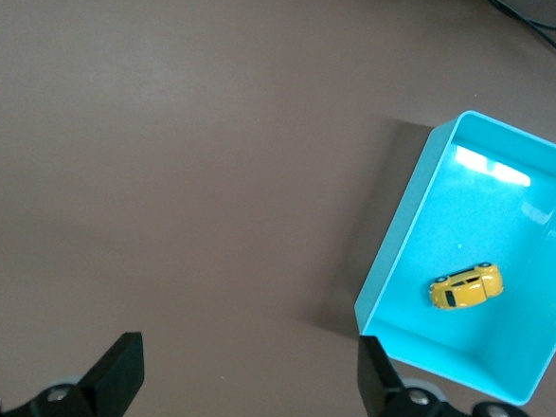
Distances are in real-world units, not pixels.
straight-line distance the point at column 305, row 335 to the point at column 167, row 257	24.7 cm
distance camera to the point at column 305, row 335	57.4 cm
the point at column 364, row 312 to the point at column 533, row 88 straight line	39.9 cm
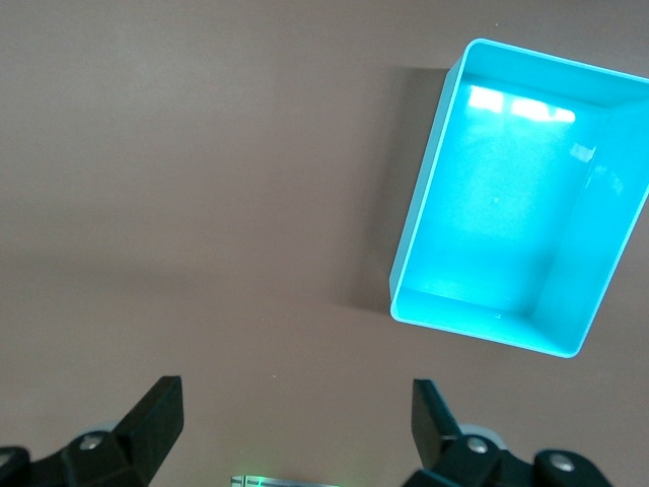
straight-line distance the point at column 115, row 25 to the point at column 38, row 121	16.8 cm
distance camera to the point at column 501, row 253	55.0 cm
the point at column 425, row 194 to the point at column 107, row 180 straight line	43.1 cm
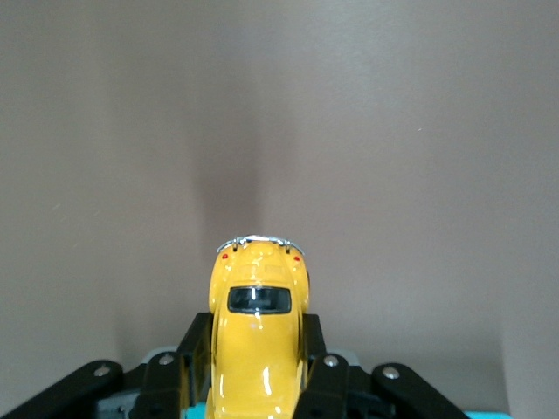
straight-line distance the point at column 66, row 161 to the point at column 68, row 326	14.8 cm
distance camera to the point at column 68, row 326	30.2 cm
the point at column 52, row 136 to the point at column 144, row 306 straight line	16.4 cm
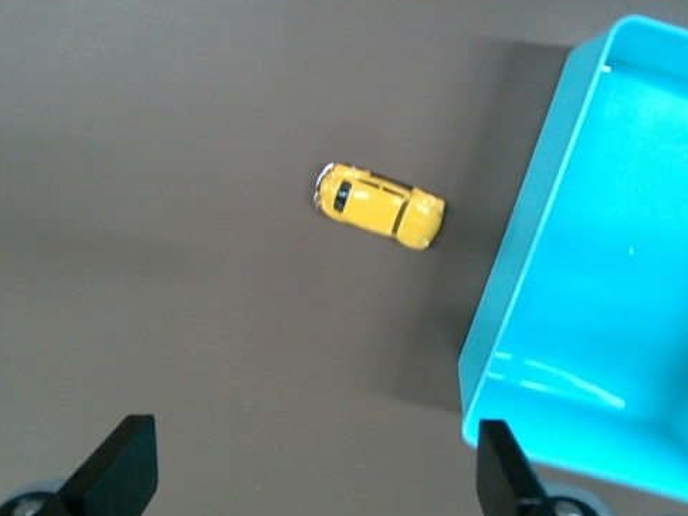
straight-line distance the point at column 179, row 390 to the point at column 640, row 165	46.5 cm
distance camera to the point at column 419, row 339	50.9 cm
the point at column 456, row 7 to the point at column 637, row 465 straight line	39.6 cm
